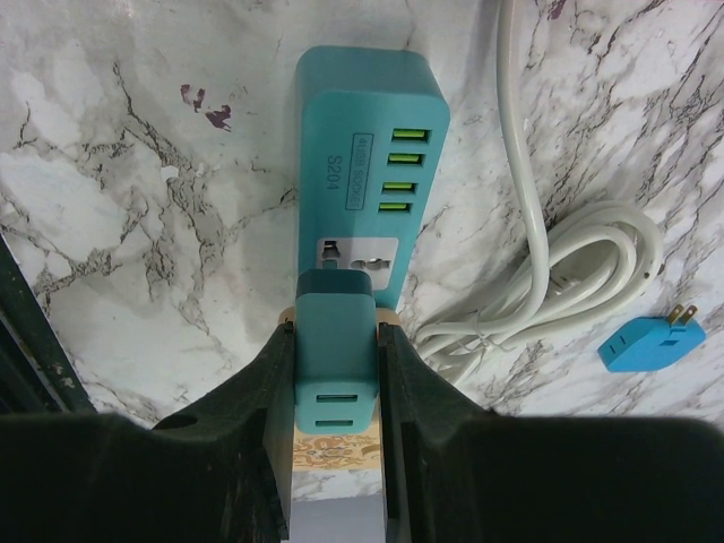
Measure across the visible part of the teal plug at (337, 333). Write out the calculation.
True size ≈ 5.5 cm
Endpoints: (337, 270), (337, 433)
Apparent size = 433 − 270 = 163 px
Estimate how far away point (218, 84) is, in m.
0.16
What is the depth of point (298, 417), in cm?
10.8
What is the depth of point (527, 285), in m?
0.23
